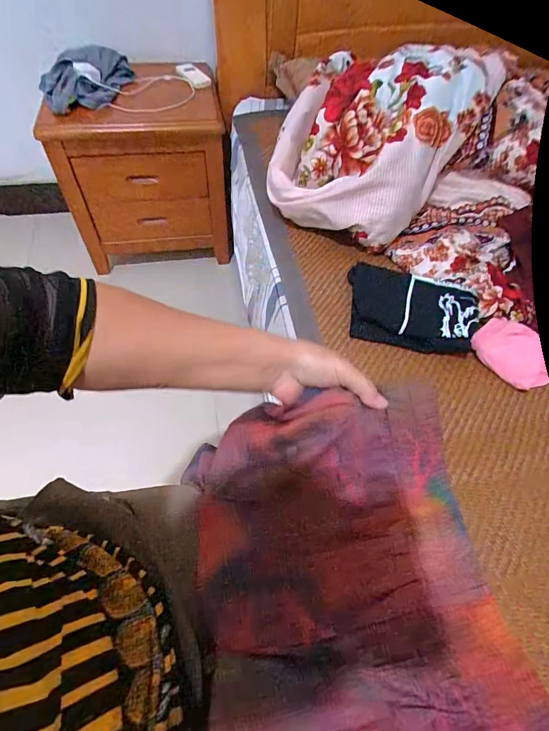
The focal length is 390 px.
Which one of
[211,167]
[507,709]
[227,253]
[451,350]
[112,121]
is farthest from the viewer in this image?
[227,253]

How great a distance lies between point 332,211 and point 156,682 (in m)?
0.71

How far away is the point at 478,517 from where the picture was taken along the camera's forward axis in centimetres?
51.4

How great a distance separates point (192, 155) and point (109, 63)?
373mm

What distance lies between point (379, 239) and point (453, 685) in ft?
2.16

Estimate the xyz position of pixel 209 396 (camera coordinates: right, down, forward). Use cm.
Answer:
(-13.9, 6.6, 84.3)

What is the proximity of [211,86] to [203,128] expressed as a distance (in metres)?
0.18

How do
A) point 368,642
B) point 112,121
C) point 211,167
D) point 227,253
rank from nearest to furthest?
point 368,642
point 112,121
point 211,167
point 227,253

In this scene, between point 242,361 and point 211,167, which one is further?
point 211,167

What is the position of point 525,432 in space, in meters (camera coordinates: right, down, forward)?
(0.378, 0.101, 0.592)

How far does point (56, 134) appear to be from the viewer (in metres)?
1.13

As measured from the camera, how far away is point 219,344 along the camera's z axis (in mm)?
350

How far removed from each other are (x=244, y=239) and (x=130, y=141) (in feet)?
1.51

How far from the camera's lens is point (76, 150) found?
111.8 centimetres

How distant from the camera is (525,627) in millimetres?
450

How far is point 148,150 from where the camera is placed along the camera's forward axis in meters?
1.11

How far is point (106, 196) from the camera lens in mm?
1276

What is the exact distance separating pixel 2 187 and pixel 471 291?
1922 mm

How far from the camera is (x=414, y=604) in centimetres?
32.2

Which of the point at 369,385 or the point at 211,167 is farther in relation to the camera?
the point at 211,167

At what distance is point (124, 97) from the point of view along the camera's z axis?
1.12 meters

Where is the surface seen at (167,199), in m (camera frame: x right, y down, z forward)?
(-0.348, -0.542, 1.280)

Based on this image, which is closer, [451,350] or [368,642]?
[368,642]
